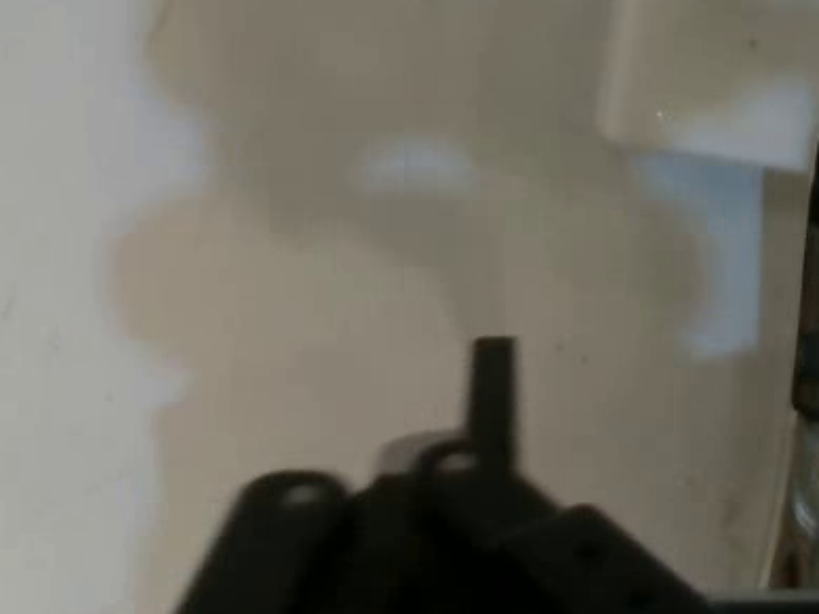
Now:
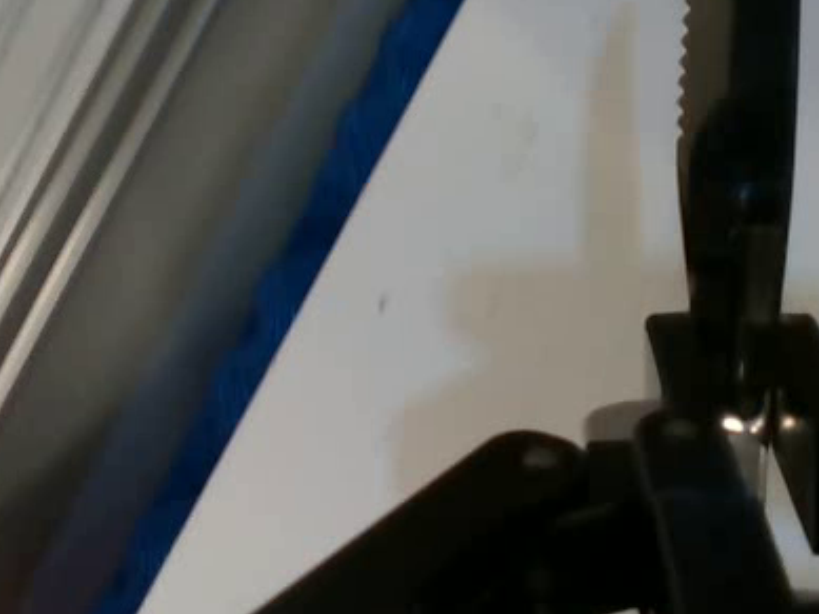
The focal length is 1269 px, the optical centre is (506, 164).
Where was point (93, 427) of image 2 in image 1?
out of view
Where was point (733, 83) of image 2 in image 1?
moved
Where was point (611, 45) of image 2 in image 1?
out of view
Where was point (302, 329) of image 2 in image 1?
out of view
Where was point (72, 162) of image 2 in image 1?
out of view
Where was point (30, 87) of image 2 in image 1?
out of view
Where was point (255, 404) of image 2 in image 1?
out of view
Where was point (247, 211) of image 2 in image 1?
out of view
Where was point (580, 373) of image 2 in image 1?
[343, 132]
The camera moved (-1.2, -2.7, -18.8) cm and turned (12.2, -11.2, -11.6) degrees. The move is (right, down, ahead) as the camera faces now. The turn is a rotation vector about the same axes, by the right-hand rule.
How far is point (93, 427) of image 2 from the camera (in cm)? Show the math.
Same point in image 1: out of view, so can't triangulate
Depth by eye ≈ 61.2 cm
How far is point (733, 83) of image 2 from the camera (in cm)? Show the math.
Same point in image 1: it moved, so can't triangulate
Depth by eye ≈ 15.6 cm
